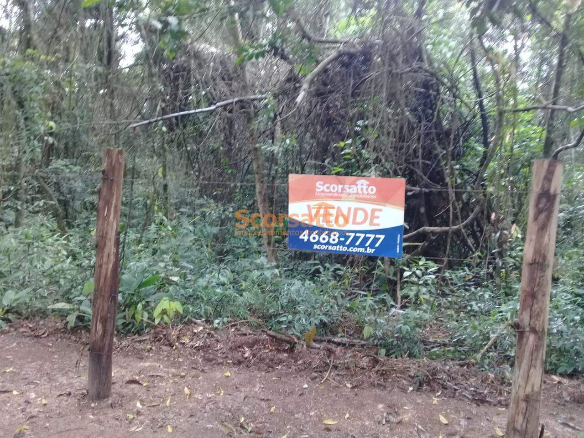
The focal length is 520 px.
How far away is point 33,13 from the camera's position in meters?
8.80

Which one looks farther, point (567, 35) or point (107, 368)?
point (567, 35)

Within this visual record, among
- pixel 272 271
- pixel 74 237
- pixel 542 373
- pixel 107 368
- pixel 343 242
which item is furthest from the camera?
pixel 74 237

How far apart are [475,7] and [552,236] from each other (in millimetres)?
2412

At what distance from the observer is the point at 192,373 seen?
15.3 ft

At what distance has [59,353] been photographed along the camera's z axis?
509cm

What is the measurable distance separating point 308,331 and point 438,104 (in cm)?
309

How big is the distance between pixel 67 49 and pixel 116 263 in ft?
20.8

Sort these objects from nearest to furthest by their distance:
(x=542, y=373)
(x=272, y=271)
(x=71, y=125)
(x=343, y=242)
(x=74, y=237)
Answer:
(x=542, y=373) < (x=343, y=242) < (x=272, y=271) < (x=74, y=237) < (x=71, y=125)

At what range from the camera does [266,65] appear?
7.09m

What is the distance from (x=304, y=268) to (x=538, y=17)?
368 centimetres

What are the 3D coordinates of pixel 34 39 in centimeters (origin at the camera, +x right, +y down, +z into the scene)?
(-432, -301, 867)

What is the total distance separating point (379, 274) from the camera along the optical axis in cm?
577

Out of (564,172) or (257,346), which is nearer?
(257,346)

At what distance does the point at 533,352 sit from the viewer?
3.02 m

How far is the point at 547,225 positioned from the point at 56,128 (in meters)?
7.99

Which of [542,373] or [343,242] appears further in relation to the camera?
[343,242]

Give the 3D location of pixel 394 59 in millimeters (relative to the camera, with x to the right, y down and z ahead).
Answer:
(1209, -1868, 6070)

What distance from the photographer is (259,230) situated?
19.4ft

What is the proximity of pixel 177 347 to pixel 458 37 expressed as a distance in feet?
16.5

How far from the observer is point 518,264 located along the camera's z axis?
573 cm

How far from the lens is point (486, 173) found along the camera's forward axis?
6.18 meters

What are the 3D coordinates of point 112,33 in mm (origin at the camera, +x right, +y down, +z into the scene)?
(-3019, -3126, 8688)
